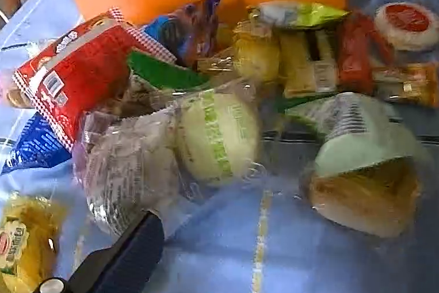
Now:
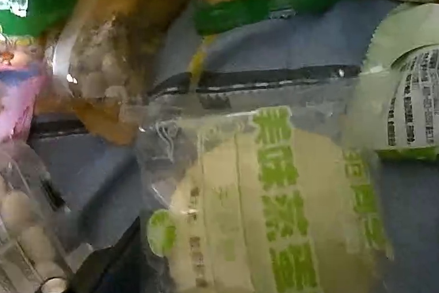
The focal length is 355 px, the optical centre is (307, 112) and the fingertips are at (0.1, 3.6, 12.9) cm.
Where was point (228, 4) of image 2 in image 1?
[296, 99]
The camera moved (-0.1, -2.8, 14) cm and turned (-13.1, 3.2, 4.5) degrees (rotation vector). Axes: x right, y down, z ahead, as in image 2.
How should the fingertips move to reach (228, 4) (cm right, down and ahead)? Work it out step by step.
Match in image 1: (296, 99)
Lens distortion: too large to triangulate
Depth ≈ 14.1 cm
Right of the camera ≈ -3.3 cm
Down from the camera ≈ -4.5 cm
Offset = (right, down, depth) - fingertips = (-3.3, -4.5, 14.1) - (0.1, 3.6, 12.9) = (-3.4, -8.1, 1.2) cm
Between the fingers? no
